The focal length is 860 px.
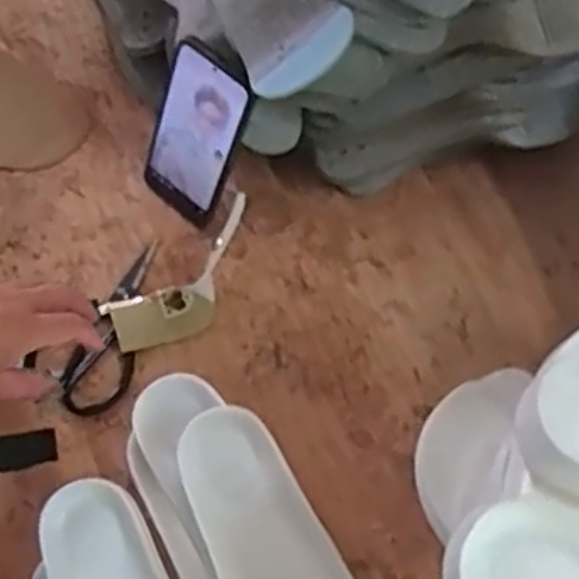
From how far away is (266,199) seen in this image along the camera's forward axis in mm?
800

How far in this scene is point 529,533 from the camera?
44.9cm

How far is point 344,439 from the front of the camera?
730 mm

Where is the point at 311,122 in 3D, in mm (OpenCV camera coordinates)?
(17, -141, 736)

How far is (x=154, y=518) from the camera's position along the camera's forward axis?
0.662 meters

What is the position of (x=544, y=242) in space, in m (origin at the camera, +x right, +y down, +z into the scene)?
(0.234, -0.043, 0.811)

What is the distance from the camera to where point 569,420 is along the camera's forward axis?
47.7cm

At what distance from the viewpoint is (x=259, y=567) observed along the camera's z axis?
0.601m

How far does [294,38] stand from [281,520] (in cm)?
34.9

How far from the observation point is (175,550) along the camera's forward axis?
65.4cm

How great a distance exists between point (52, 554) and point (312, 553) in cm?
18.9

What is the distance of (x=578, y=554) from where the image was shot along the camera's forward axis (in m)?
0.447

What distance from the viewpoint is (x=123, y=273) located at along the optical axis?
0.769 metres

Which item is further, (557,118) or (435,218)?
(435,218)

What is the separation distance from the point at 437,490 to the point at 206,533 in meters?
0.168

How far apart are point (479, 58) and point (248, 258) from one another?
257 mm

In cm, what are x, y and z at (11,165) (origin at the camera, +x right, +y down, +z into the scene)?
(-26.0, -11.5, 79.8)

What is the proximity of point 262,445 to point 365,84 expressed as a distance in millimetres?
289

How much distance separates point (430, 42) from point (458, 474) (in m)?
0.318
